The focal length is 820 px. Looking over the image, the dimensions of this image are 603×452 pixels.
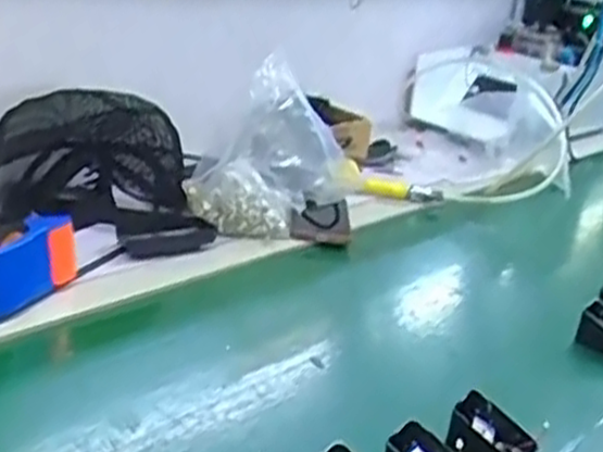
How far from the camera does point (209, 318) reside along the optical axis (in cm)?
99.4

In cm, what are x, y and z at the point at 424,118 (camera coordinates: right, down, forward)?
(24.7, -21.6, 165.1)

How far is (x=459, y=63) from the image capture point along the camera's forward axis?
165.7 cm

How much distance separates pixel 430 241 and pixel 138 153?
48.1 centimetres

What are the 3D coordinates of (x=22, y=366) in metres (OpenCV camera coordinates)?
(-0.258, 0.130, 0.757)

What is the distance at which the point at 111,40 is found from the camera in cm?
182.4

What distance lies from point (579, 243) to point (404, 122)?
42.2 cm

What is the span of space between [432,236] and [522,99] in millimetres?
353

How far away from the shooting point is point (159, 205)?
1.026 meters

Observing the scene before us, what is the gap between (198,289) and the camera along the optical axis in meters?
0.987

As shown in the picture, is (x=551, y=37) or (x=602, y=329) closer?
(x=602, y=329)

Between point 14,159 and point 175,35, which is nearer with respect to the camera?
point 14,159

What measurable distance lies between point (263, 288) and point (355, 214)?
21.7 cm

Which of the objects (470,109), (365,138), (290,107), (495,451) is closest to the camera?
(495,451)

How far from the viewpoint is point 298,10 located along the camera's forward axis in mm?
1708

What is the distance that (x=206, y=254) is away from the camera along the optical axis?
923mm

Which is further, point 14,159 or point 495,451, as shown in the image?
point 14,159

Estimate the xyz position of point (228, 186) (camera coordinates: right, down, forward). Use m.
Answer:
(-0.090, -0.049, 1.010)

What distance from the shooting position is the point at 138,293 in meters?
0.890

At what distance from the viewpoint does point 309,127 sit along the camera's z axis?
95.3 centimetres

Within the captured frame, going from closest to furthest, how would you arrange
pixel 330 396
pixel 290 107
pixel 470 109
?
1. pixel 330 396
2. pixel 290 107
3. pixel 470 109

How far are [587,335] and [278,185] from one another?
0.388m

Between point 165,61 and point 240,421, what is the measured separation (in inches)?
52.56
